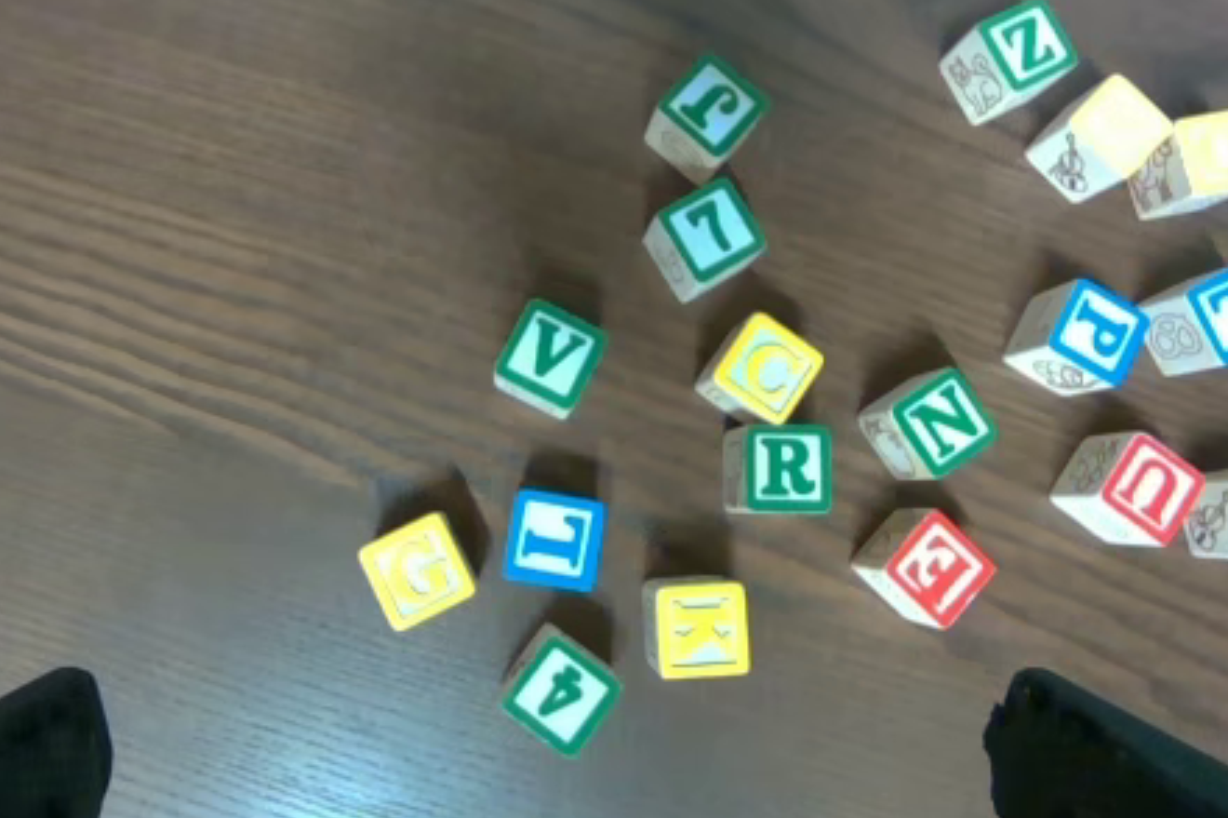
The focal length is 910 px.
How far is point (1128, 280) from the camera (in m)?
0.357
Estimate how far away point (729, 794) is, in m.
0.326
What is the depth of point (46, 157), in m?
0.340
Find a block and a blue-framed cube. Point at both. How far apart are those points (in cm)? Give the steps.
Block: at (1011, 57), depth ≈ 33.3 cm
Blue-framed cube: at (556, 523), depth ≈ 30.4 cm
Gap in the image plane ≈ 23.8 cm
Depth gap = 33.3 - 30.4 = 2.9 cm
Distance = √(gap in the image plane² + depth gap²) = √(23.8² + 2.9²) = 24.0 cm
